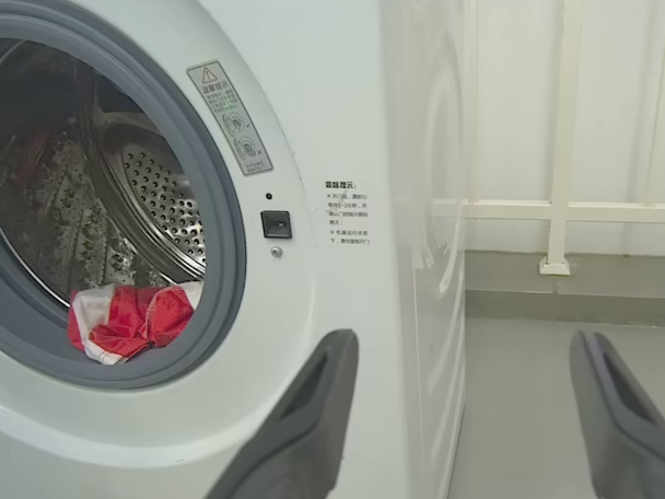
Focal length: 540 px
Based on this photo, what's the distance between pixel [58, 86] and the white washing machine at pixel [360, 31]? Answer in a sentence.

A string stretched from pixel [58, 86] to the white washing machine at pixel [360, 31] would measure 612 mm.

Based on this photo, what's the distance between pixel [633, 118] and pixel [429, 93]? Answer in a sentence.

A string stretched from pixel [633, 118] to pixel [429, 93] would measure 933 mm.

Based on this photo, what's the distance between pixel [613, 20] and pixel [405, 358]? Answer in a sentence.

A string stretched from pixel [613, 20] to pixel [405, 358] would measure 1086 mm.

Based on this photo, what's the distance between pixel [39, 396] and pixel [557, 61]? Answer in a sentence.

A string stretched from pixel [39, 396] to pixel [557, 61] would measure 1145 mm.

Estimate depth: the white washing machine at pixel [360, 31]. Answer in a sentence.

The white washing machine at pixel [360, 31] has a depth from the camera of 346 mm.

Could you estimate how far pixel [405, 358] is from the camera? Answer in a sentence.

Pixel [405, 358] is at a depth of 422 mm.

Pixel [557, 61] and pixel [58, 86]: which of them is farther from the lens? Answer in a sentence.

Comparing how far pixel [557, 61] and pixel [58, 86] are from the camera, the farther is pixel [557, 61].

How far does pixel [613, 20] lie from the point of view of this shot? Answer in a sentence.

Pixel [613, 20] appears at a camera distance of 1135 mm.

